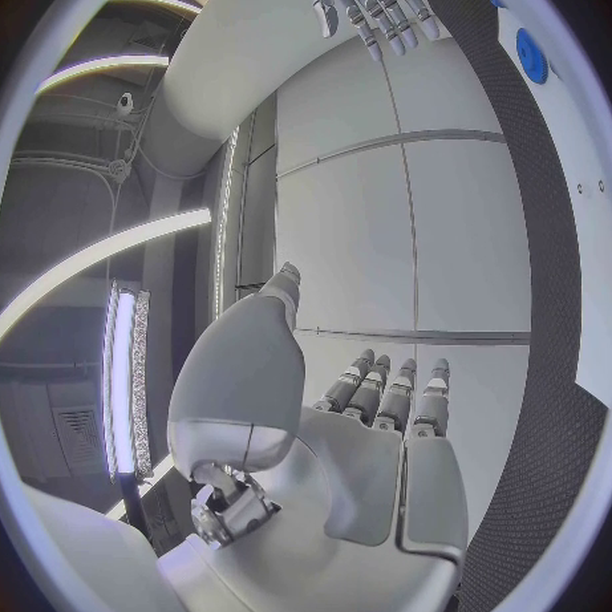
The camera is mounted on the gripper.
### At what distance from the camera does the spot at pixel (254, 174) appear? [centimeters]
Approx. 140.7 centimeters.

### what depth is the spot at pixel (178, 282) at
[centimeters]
Approx. 149.5 centimeters.

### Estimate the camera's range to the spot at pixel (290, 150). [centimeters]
Approx. 93.3 centimeters.

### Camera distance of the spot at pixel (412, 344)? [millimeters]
Approx. 680 millimeters.

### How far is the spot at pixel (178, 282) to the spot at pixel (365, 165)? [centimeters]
Approx. 172.8 centimeters.

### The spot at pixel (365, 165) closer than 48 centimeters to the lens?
No.

